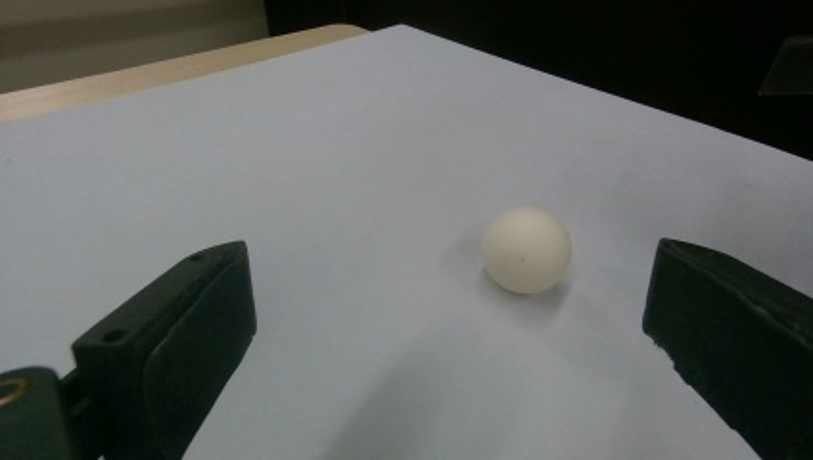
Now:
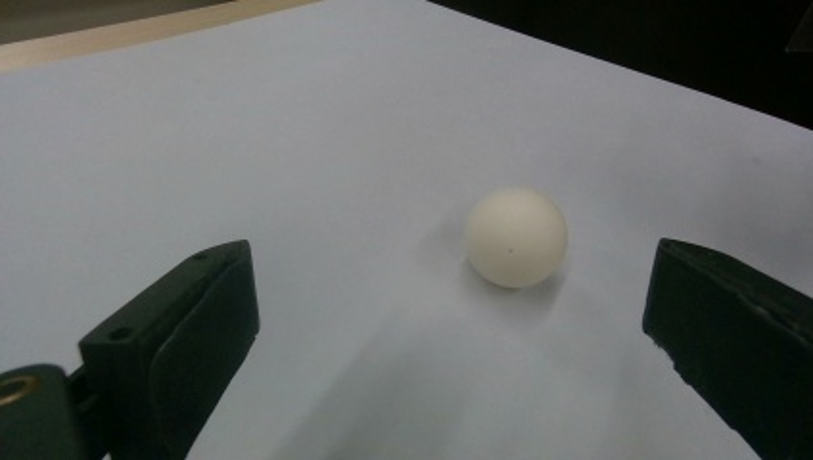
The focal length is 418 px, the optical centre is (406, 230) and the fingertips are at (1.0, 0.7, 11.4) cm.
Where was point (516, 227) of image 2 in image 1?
[527, 239]
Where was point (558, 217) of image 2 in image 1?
[564, 232]
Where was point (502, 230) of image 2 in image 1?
[515, 242]
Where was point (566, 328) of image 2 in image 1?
[572, 330]
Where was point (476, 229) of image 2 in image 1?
[491, 242]
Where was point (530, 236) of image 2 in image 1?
[539, 248]
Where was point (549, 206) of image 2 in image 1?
[556, 222]
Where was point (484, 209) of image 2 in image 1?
[498, 225]
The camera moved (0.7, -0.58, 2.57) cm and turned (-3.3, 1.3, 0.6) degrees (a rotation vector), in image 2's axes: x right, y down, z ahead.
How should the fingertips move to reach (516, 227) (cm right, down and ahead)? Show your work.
Same point in image 1: (527, 239)
Lens distortion: small
Corrected for the turn = (527, 239) rotated by (3.3, -1.3, -0.6) degrees = (517, 214)
Disparity in y = 214 − 227 = -13 px
Pixels from centre = 214 − 230 = -16 px
Depth = (focal length × move down − pixels from centre × move ahead) / disparity = (418 × (-0.58) − (-16) × 2.57) / (-13) = (-242.44 − (-41.12)) / (-13) = -201.32 / (-13) = 15.5 cm
Right of the camera = (x − centre x) × depth / focal length = (516 − 406) × 15.5 / 418 = 4.1 cm
Down from the camera = (y − centre y) × depth / focal length = (227 − 230) × 15.5 / 418 = -0.1 cm
Offset = (right, down, depth) − fingertips = (4.1, -0.1, 15.5) − (1.0, 0.7, 11.4) = (3.1, -0.8, 4.1) cm
Between the fingers? no
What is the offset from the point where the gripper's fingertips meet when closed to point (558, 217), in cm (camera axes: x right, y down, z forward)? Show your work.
Same point in image 1: (564, 232)
Lens distortion: small
Corrected for the turn = (564, 232) rotated by (3.3, -1.3, -0.6) degrees = (553, 206)
Disparity in y = 206 − 217 = -11 px
Pixels from centre = 206 − 230 = -24 px
Depth = (focal length × move down − pixels from centre × move ahead) / disparity = (418 × (-0.58) − (-24) × 2.57) / (-11) = (-242.44 − (-61.68)) / (-11) = -180.76 / (-11) = 16.4 cm
Right of the camera = (x − centre x) × depth / focal length = (558 − 406) × 16.4 / 418 = 6.0 cm
Down from the camera = (y − centre y) × depth / focal length = (217 − 230) × 16.4 / 418 = -0.5 cm
Offset = (right, down, depth) − fingertips = (6.0, -0.5, 16.4) − (1.0, 0.7, 11.4) = (5.0, -1.2, 5.0) cm
Between the fingers? no
